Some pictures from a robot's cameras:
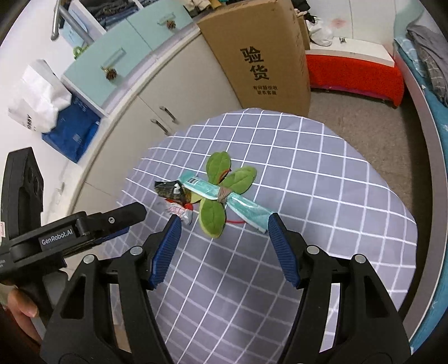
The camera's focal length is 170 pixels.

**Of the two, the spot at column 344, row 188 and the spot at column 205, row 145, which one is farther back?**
the spot at column 205, row 145

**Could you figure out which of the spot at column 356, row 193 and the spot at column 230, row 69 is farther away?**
the spot at column 230, row 69

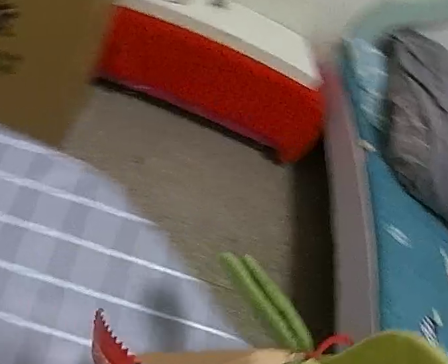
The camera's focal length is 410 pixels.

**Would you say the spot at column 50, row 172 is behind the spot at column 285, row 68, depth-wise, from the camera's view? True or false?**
false

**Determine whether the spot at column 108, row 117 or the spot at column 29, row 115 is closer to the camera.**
the spot at column 29, row 115

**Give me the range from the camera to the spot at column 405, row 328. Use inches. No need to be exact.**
32 in

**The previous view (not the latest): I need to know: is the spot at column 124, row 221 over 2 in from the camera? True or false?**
true

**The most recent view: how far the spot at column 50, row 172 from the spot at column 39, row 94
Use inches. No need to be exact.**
31 in

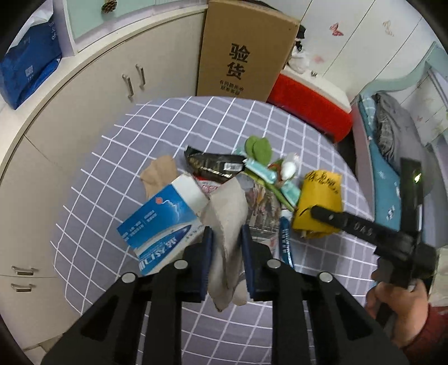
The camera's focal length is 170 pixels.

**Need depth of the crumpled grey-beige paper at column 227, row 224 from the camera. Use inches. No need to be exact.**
4 in

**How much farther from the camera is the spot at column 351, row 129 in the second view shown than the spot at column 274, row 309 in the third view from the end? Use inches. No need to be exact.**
43 in

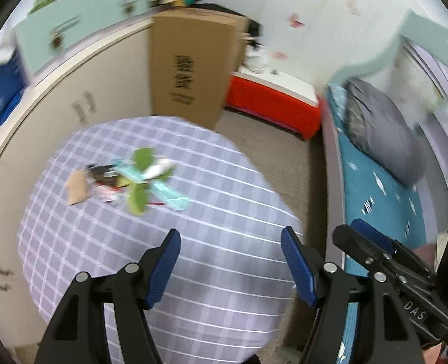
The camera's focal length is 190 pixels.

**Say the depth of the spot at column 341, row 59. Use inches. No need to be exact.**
40 in

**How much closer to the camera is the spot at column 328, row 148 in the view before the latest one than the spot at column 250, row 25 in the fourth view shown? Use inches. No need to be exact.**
24 in

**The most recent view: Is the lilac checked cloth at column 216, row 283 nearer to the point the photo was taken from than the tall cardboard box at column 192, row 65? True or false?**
true

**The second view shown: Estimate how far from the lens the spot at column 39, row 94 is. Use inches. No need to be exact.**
38 in

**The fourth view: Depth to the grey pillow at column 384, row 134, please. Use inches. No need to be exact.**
32 in

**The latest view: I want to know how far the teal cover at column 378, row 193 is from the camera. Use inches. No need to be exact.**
33 in

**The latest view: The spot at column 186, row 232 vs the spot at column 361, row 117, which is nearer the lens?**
the spot at column 186, row 232

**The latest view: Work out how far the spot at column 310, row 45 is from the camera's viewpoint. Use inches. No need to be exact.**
41 in

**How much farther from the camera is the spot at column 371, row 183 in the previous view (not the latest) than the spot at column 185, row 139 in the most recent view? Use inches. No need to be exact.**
14 in

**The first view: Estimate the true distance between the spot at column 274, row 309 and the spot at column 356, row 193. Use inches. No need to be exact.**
7 in

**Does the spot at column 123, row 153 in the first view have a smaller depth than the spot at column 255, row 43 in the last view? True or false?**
true

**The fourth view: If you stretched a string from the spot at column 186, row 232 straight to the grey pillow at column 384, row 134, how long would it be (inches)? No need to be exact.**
50 in

